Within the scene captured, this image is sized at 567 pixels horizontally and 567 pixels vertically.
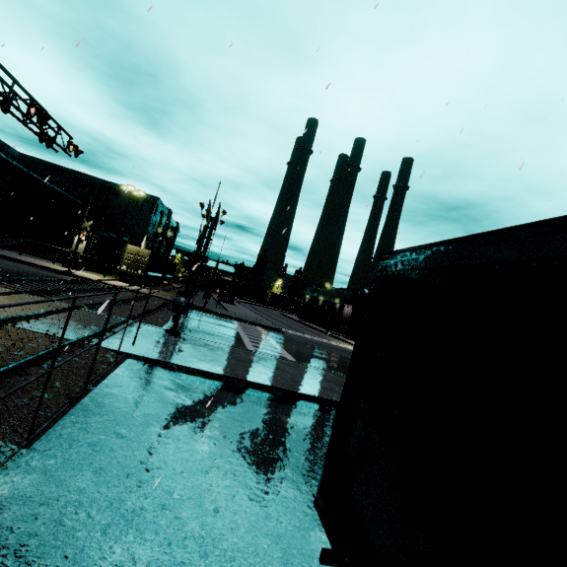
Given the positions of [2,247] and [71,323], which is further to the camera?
[2,247]

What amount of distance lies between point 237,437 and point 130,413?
7.76 feet

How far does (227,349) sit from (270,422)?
6000 millimetres

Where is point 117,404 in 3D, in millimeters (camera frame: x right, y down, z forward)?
(-3295, 2411, 6274)

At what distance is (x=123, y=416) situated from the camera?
589 cm

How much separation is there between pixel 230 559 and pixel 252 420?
440cm

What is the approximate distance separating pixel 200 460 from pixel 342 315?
4879cm

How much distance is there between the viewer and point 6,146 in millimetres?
31864

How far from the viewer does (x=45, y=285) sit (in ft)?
59.4

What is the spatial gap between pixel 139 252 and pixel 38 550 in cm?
3492

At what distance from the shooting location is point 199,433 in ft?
21.7

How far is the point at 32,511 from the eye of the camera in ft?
11.0

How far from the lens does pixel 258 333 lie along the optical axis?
2537cm

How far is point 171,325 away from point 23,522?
48.2 ft

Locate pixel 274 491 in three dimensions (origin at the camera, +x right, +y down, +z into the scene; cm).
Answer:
(-16, 359, 557)

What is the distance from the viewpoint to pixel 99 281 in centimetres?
2778

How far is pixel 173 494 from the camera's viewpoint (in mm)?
4738

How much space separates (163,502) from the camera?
4520 mm

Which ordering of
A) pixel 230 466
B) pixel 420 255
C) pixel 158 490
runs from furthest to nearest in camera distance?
1. pixel 230 466
2. pixel 158 490
3. pixel 420 255

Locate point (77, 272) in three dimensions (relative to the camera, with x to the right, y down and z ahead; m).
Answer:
(-19.84, -1.03, 29.87)

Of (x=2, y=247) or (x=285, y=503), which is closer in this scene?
(x=285, y=503)

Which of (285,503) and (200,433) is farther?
(200,433)

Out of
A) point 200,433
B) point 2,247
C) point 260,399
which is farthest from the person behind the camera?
point 2,247
